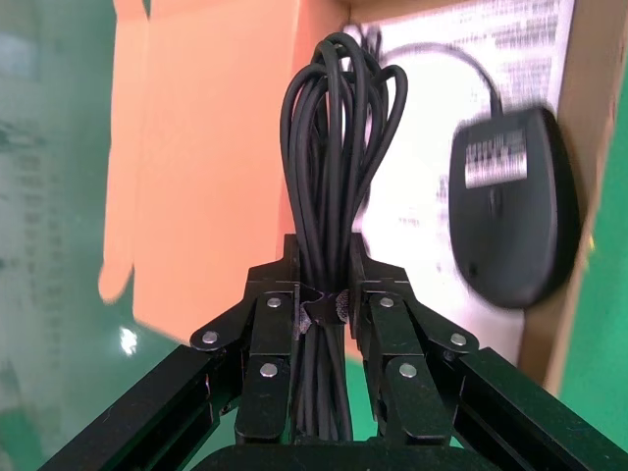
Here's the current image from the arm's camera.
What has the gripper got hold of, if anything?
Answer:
A bundle of black cable
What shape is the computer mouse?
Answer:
It is a rounded oblong.
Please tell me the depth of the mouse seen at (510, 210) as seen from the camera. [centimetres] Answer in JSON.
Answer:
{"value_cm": 21.8}
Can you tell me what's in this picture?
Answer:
A robot gripper holds a bundled black cable above an open cardboard box that has a black computer mouse and a printed sheet of paper in it, on a green surface.
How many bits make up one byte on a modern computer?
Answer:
Eight bits
